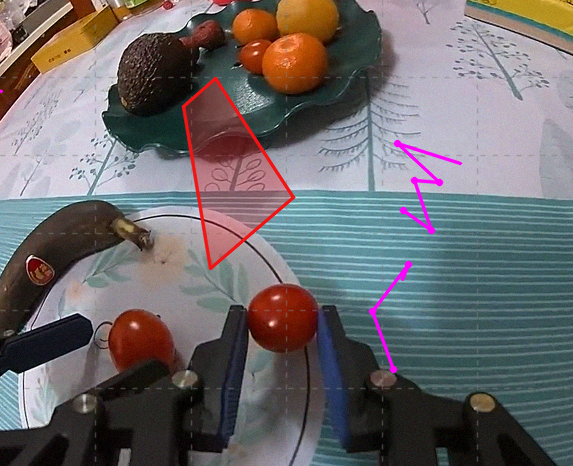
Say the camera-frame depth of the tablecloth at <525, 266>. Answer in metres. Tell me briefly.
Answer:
The tablecloth at <525, 266> sits 0.130 meters from the camera.
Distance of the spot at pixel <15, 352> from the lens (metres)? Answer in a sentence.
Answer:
From the viewpoint of this photo, the spot at pixel <15, 352> is 0.113 meters away.
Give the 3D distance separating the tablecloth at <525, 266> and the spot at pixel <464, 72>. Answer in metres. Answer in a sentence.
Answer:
From the tablecloth at <525, 266> to the spot at pixel <464, 72> it is 0.157 meters.
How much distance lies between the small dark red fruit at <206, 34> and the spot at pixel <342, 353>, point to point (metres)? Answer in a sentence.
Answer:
Measured point to point, the small dark red fruit at <206, 34> and the spot at pixel <342, 353> are 0.304 meters apart.
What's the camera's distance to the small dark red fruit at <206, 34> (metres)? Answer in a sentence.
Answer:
Relative to the camera, the small dark red fruit at <206, 34> sits at a depth of 0.273 meters.
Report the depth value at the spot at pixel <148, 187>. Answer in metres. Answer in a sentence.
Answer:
The camera is separated from the spot at pixel <148, 187> by 0.213 meters.
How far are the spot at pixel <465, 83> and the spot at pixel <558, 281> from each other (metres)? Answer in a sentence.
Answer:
distance from the spot at pixel <465, 83> to the spot at pixel <558, 281> is roughly 0.152 meters
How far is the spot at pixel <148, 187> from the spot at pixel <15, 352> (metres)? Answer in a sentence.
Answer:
Taking depth into account, the spot at pixel <148, 187> and the spot at pixel <15, 352> are 0.139 meters apart.
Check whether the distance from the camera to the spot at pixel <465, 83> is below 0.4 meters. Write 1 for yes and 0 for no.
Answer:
1
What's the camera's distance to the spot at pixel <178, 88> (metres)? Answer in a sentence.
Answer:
The estimated depth of the spot at pixel <178, 88> from the camera is 0.243 meters.
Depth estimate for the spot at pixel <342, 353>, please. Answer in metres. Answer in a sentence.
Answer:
The scene depth at the spot at pixel <342, 353> is 0.091 meters.
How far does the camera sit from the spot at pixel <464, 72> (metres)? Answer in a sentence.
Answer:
Measured from the camera, the spot at pixel <464, 72> is 0.205 meters away.
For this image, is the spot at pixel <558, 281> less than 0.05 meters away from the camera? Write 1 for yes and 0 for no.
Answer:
0
